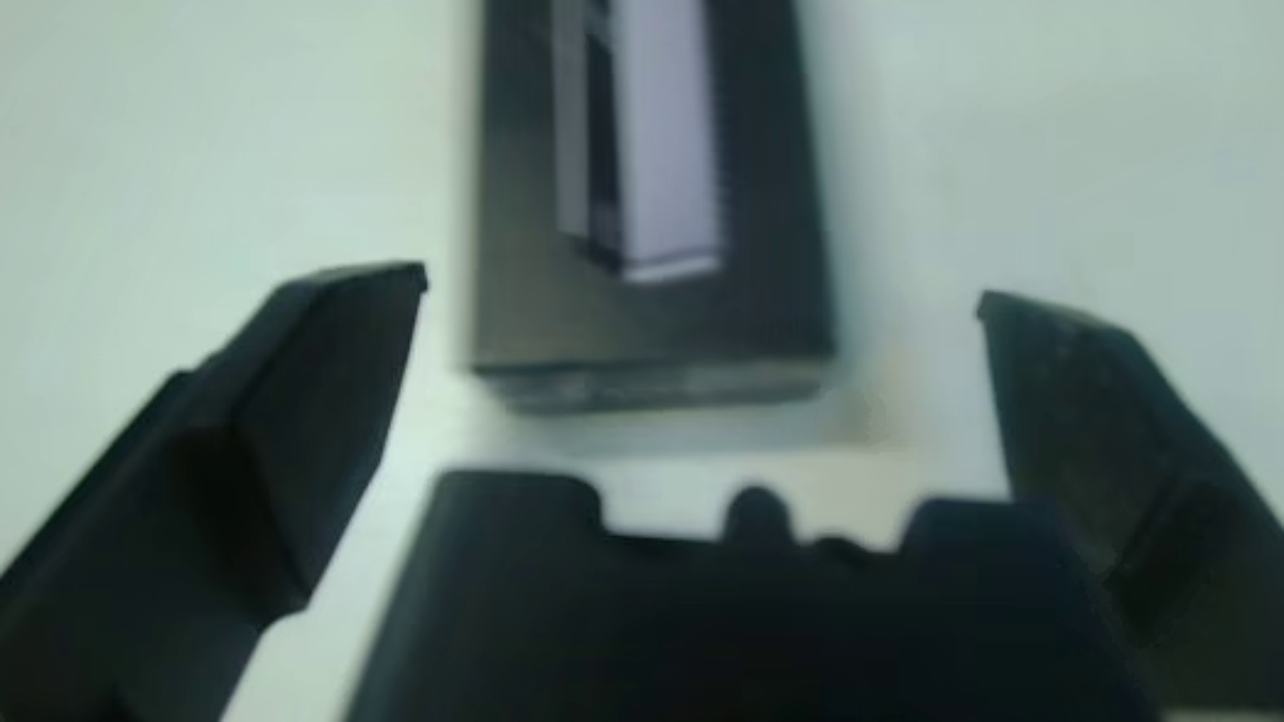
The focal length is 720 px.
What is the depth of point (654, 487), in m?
0.132
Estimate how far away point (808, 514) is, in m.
0.129
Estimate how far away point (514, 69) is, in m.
0.134
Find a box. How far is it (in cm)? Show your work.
Pixel: (651, 232)
Edges: (483, 113), (804, 96)
Apparent size = sqrt((804 - 483)^2 + (113 - 96)^2) = 321 px
Real size ≈ 5.8 cm
Depth = focal length * real size / apparent size = 720 * 5.8 / 321 = 13.0 cm
